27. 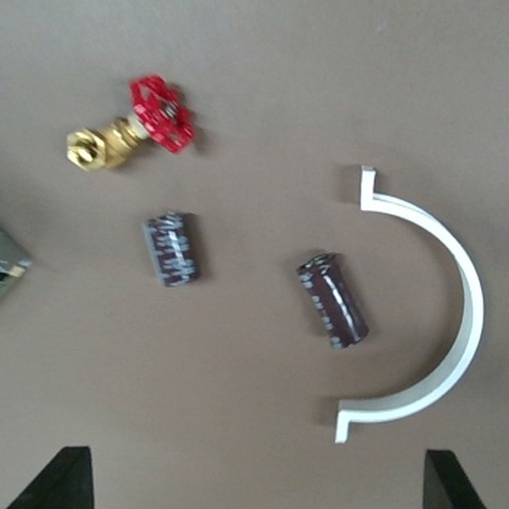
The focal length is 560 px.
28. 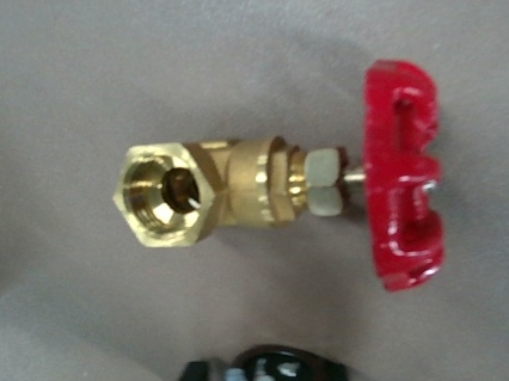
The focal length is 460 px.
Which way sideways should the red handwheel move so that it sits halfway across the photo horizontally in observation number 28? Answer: left
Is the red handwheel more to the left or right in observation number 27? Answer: left
